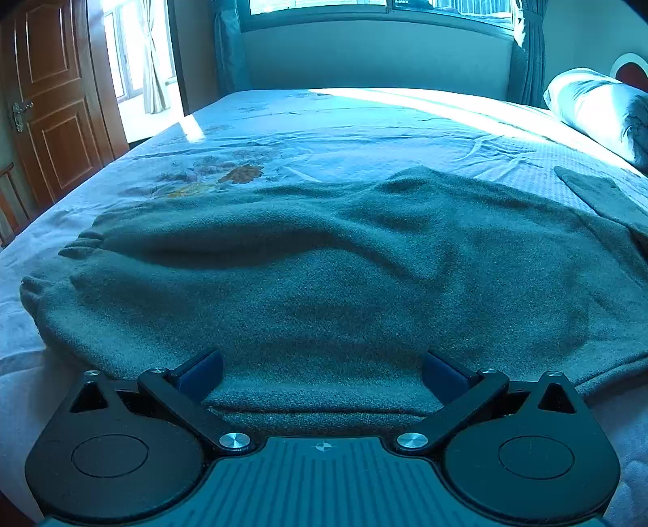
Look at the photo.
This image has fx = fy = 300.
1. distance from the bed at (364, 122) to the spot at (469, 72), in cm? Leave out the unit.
137.6
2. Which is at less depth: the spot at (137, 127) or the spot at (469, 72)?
spot at (469, 72)
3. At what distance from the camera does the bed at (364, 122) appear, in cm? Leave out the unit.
51.7
